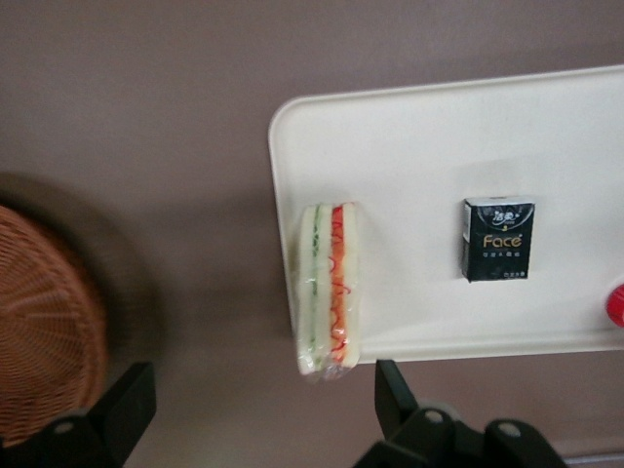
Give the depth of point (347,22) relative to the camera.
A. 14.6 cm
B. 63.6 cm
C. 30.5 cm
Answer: C.
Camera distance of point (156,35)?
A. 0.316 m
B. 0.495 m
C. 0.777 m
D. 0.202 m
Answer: A.
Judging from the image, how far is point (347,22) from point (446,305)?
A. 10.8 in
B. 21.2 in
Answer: A.
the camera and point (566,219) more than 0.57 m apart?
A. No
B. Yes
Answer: A.
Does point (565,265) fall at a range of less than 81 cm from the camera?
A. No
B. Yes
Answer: B.
